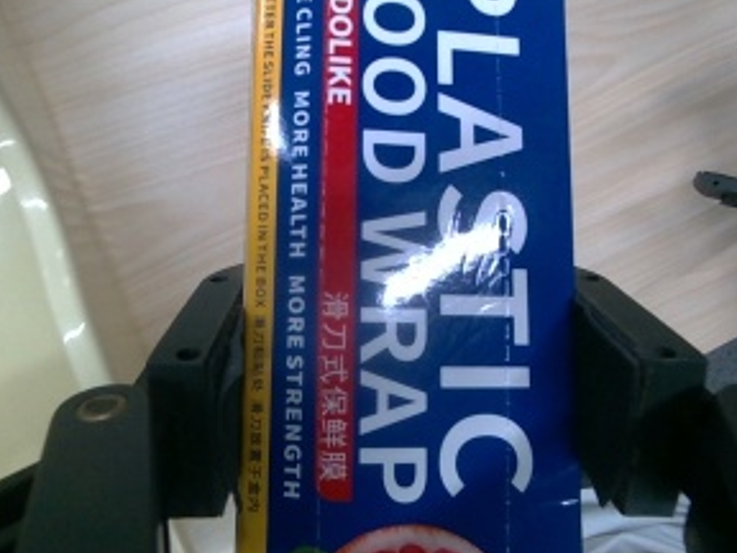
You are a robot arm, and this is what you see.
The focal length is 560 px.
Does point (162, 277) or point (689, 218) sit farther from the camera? Point (689, 218)
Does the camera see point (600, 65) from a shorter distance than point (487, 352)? No
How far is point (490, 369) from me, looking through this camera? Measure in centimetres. 8.8 cm
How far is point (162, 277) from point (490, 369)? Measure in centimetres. 27.4 cm
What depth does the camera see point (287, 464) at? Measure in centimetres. 8.2 cm
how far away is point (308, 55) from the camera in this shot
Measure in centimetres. 9.1 cm
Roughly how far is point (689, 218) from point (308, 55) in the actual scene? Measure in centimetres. 42.0 cm
